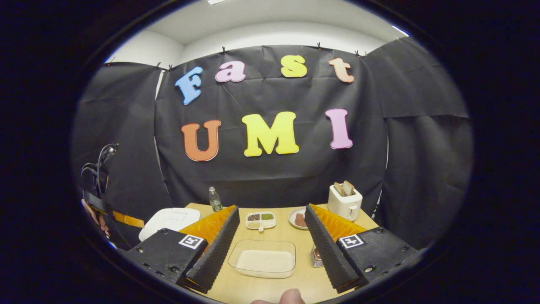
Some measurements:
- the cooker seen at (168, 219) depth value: 36.0 cm
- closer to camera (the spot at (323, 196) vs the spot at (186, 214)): the spot at (186, 214)
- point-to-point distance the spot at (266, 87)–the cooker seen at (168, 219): 104.0 cm
